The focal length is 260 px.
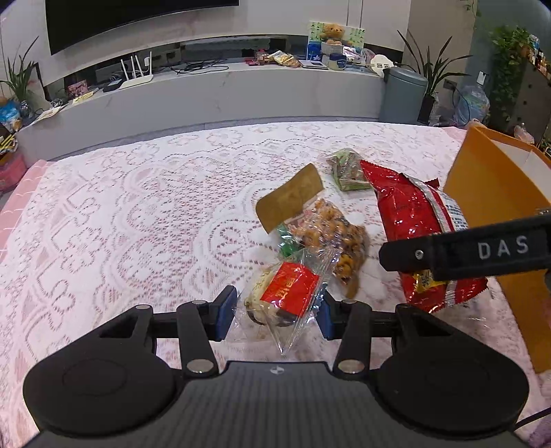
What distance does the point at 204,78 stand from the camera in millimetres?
1136

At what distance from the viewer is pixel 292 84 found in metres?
1.250

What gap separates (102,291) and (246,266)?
0.144m

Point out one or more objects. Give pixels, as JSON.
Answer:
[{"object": "clear-wrapped snack pack", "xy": [282, 300]}]

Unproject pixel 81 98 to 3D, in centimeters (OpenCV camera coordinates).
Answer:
(-119.7, -82.3, 107.6)

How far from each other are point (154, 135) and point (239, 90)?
1.772 feet

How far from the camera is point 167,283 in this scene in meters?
0.212

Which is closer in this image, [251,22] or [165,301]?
[165,301]

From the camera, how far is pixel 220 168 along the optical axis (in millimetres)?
332

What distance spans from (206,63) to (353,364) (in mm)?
1689

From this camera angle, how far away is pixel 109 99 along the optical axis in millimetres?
1059

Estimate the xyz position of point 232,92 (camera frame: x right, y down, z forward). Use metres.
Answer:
(-0.233, -0.750, 1.229)

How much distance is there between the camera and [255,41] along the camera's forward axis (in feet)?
4.174

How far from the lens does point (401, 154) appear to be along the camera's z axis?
0.382 metres

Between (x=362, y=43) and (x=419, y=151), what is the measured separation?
55.75 inches

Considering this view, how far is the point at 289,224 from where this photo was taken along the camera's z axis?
0.216 m

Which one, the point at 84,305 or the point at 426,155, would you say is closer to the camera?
the point at 84,305

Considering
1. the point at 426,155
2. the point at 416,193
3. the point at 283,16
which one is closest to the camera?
the point at 416,193
